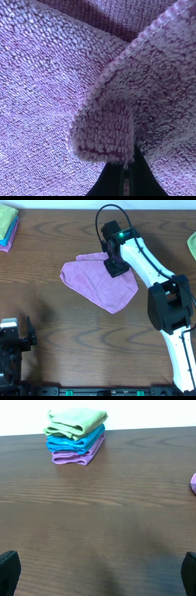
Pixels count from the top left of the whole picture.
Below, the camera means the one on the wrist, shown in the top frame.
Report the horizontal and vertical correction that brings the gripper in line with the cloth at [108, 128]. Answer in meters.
left 0.007, then up 0.021
